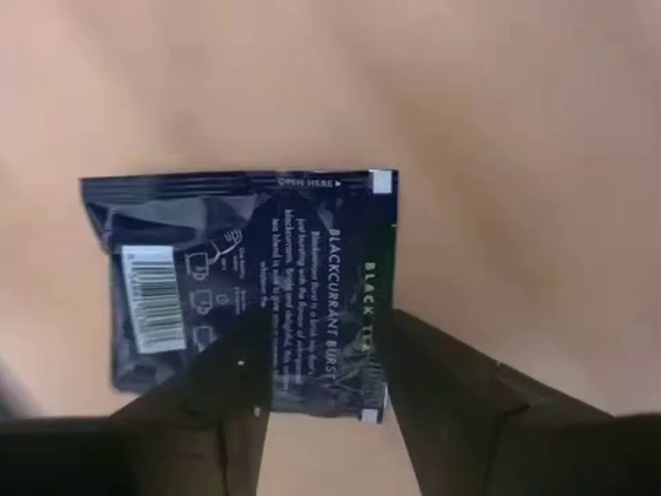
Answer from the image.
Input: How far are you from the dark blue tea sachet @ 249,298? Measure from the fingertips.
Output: 2.6 cm
